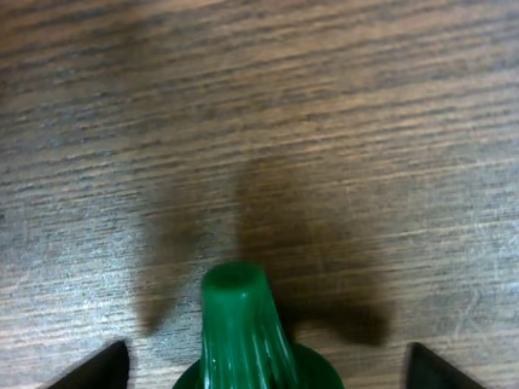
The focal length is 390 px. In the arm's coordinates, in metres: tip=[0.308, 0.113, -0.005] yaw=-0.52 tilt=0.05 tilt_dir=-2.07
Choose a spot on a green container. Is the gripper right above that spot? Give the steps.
Green container: at (262, 388)
Spot straight below the gripper: (267, 360)
Offset right in the image ≈ -0.001 m
Offset up in the image ≈ 0.006 m, after correcting for the viewing angle (in raw pixels, the point is below the landing spot)
Image right, in the arm's axes = (cos(yaw), sin(yaw)) = (cos(-0.52), sin(-0.52)) = (0.868, -0.497)
Image up, in the arm's axes = (-sin(yaw), cos(yaw)) = (0.497, 0.868)
Move = offset right · image right + offset up · image up = -0.001 · (0.868, -0.497) + 0.006 · (0.497, 0.868) = (0.002, 0.006) m
Goal = tip + move = (0.308, 0.113) + (0.002, 0.006) = (0.310, 0.119) m
Length of the move = √(0.002² + 0.006²) = 0.006 m
Lined up (within 0.02 m)? 0.006 < 0.02, so yes
